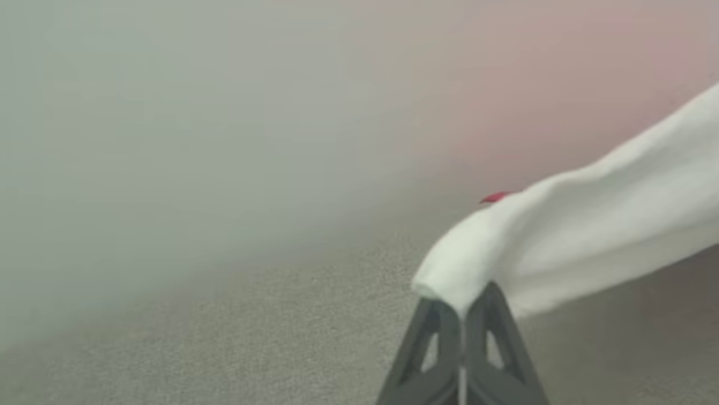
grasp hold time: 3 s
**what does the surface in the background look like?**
It's a plain greyish surface with a fine, speckled texture.

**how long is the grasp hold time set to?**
The grasp hold time is 3 s.

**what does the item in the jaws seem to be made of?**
It seems to be made of soft fabric.

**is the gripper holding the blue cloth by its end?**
No, the cloth is white.

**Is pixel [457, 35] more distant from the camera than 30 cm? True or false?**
true

